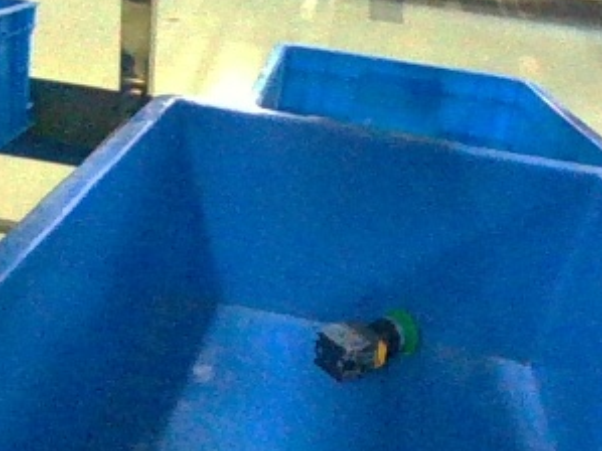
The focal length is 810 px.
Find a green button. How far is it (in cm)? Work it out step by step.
Location: (367, 345)
Opposite edges: (362, 321), (372, 372)
Apparent size = √((372 − 362)² + (372 − 321)²) = 52 px
Actual size ≈ 4.0 cm
Depth = focal length × actual size ÷ apparent size = 810 × 4.0 ÷ 52 = 62.3 cm
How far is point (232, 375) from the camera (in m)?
0.594
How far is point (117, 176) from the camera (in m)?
0.490
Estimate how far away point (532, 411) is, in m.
0.603
